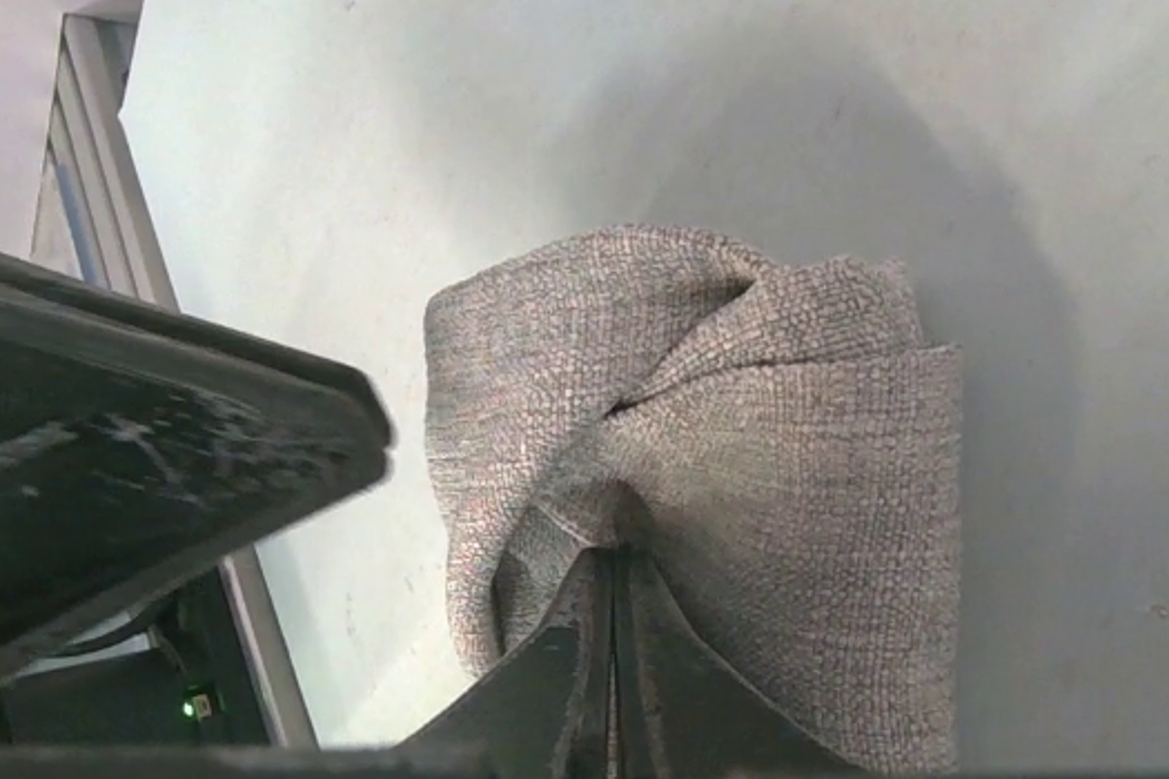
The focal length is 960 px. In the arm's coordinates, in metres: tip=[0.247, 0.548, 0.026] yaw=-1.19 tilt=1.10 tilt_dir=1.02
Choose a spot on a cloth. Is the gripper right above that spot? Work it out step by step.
Cloth: at (789, 437)
Spot straight below the gripper: (614, 567)
Error right in the image ≈ 0.043 m
Error up in the image ≈ 0.024 m
Image right, in the arm's axes = (cos(yaw), sin(yaw)) = (cos(-1.19), sin(-1.19)) = (0.372, -0.928)
Image up, in the arm's axes = (-sin(yaw), cos(yaw)) = (0.928, 0.372)
Move = error right × image right + error up × image up = 0.043 × (0.372, -0.928) + 0.024 × (0.928, 0.372) = (0.038, -0.031) m
Goal = tip + move = (0.247, 0.548) + (0.038, -0.031) = (0.285, 0.517) m
Distance to move = √(0.038² + (-0.031)²) = 0.049 m
Lined up (within 0.02 m)? 0.049 ≥ 0.02, so no
